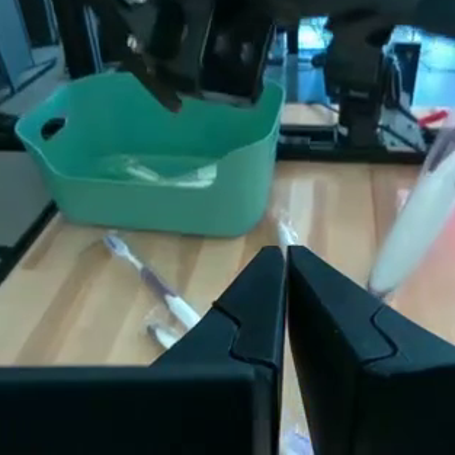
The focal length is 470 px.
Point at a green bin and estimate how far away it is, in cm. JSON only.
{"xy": [217, 137], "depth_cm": 61.7}
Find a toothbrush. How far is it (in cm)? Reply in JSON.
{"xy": [162, 288], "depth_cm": 44.9}
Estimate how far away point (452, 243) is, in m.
0.491
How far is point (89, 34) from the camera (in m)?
0.586
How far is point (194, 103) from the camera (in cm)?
60.0
